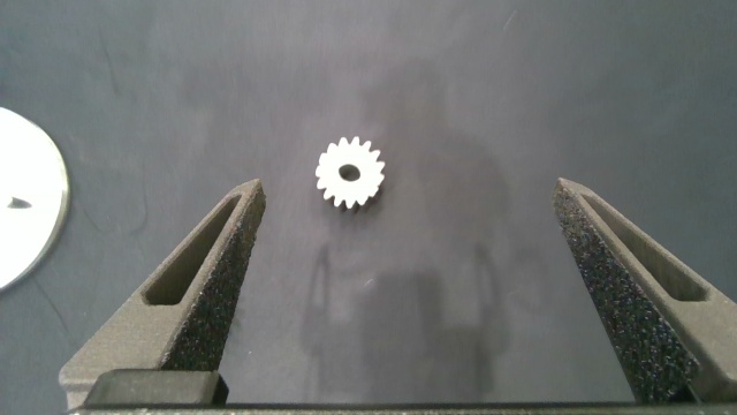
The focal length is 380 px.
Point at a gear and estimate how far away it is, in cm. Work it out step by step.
Pixel: (349, 174)
Endpoints: (316, 172), (381, 172)
Size in the image = 381 - 316 = 65 px
Real size ≈ 4.2 cm
Depth = focal length * real size / size in the image = 380 * 4.2 / 65 = 24.6 cm
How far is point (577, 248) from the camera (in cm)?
10.9
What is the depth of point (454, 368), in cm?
23.7
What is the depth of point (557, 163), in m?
0.260
